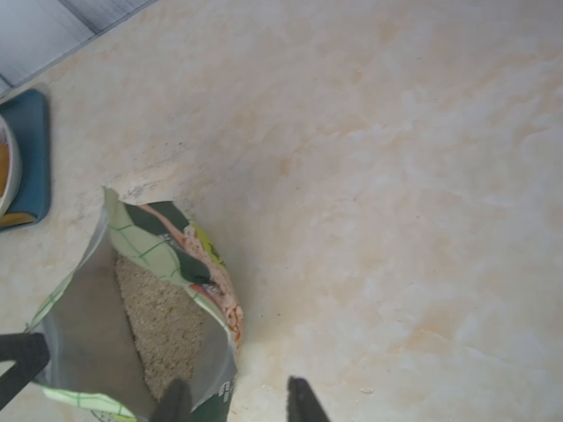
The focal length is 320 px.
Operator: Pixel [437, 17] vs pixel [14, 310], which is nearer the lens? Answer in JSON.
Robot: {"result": "pixel [437, 17]"}
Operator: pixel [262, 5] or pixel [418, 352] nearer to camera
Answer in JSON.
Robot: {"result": "pixel [418, 352]"}
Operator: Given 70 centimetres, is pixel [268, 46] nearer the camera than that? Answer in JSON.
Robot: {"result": true}
